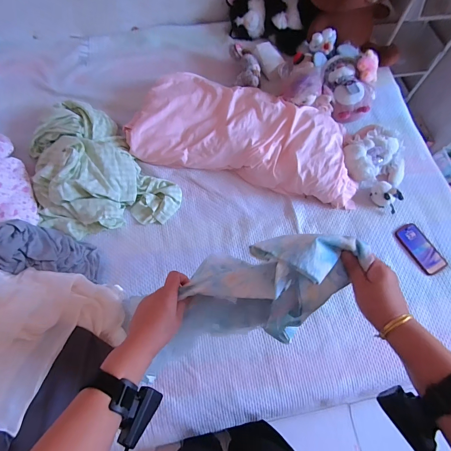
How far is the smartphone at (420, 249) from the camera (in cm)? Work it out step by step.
Opposite edges: (400, 226), (439, 271)
Actual size across the line of sight ≈ 19.7 cm
Size in pixels = √((439 - 400)² + (271 - 226)²) = 60 px
Focal length ≈ 300 px
Distance from the camera = focal length · actual size / size in pixels = 300 · 19.7 / 60 = 98.5 cm
